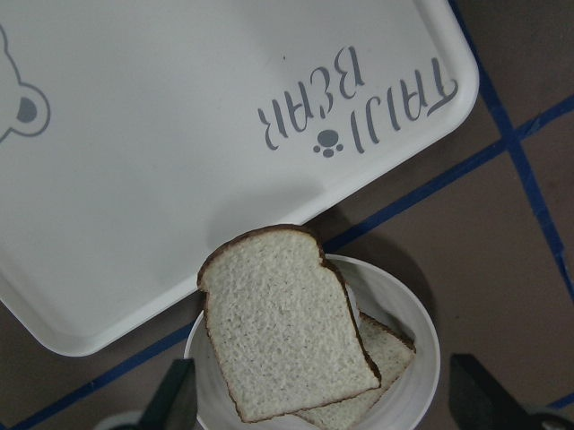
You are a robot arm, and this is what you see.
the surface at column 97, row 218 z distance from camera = 31.1cm
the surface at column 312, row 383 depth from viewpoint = 29.6cm
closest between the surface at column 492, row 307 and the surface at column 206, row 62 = the surface at column 206, row 62
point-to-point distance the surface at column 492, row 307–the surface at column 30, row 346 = 38.2cm
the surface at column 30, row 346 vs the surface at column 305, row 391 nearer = the surface at column 305, row 391
